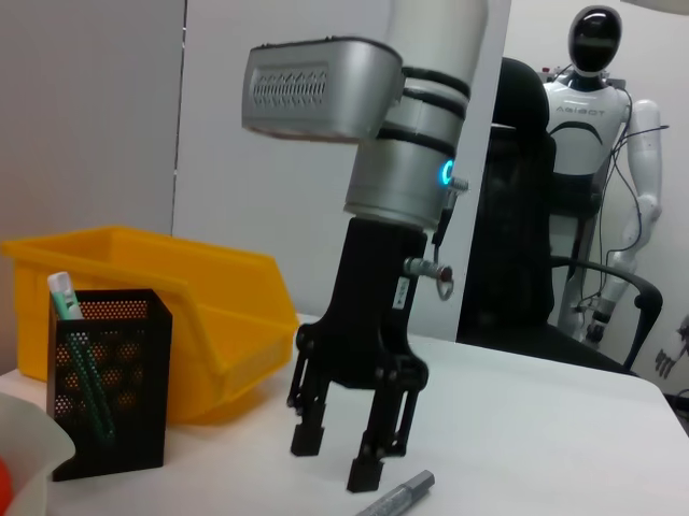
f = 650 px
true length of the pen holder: 128 mm
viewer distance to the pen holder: 427 mm
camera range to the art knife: 430 mm
